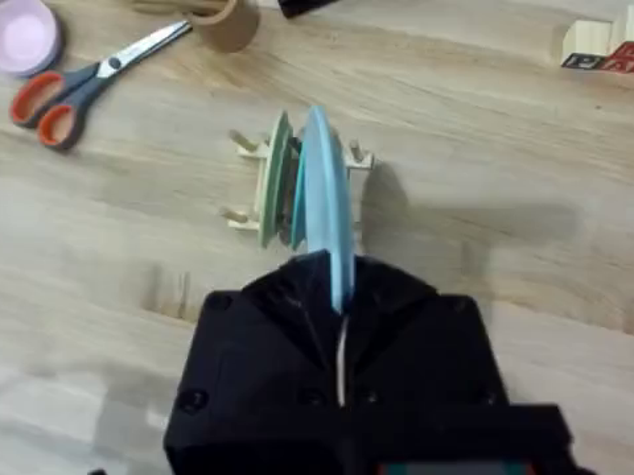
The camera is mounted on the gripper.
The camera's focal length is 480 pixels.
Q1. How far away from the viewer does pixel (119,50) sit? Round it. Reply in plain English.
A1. The camera is separated from pixel (119,50) by 50cm.

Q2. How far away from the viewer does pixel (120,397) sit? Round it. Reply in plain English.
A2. The camera is separated from pixel (120,397) by 47cm.

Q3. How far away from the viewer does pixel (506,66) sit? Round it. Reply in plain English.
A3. The camera is separated from pixel (506,66) by 44cm.

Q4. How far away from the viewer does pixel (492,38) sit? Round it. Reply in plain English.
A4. The camera is separated from pixel (492,38) by 44cm.

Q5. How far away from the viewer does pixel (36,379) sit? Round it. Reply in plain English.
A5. The camera is separated from pixel (36,379) by 49cm.

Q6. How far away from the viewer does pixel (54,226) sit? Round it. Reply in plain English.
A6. The camera is separated from pixel (54,226) by 50cm.

